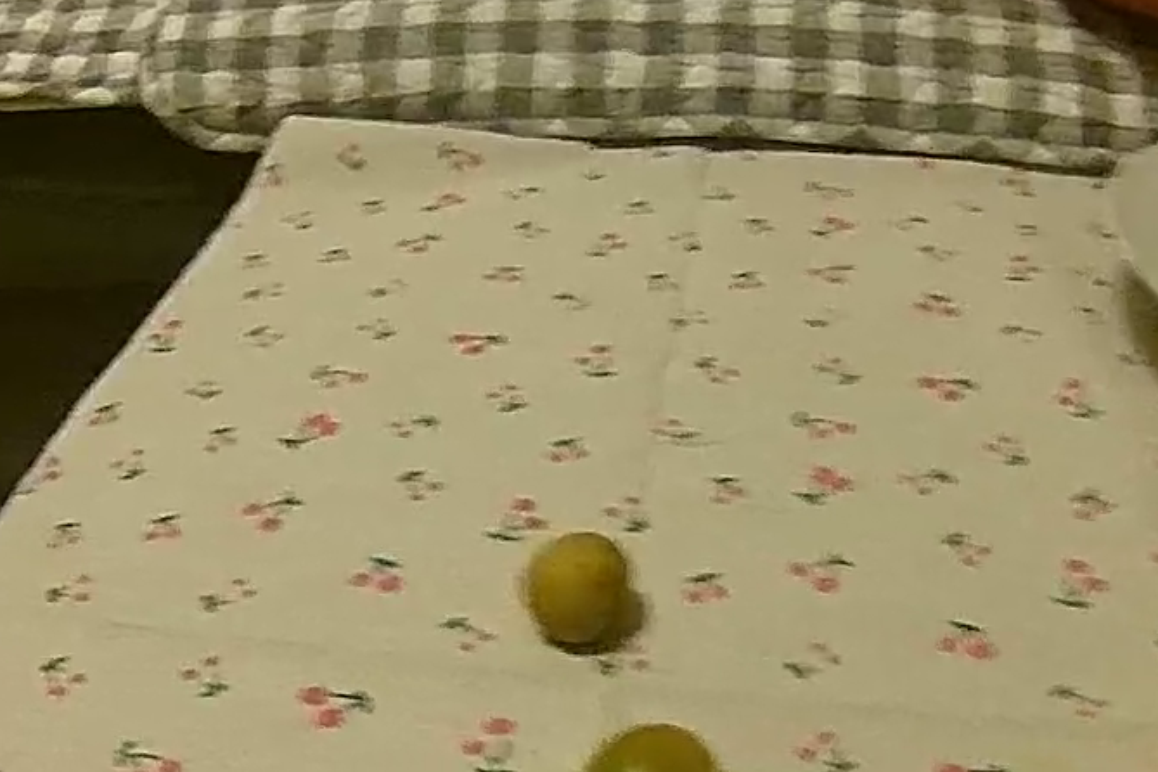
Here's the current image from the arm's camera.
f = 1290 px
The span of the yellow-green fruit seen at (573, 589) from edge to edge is 1.0 inches.
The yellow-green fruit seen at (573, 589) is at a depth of 12.2 inches.
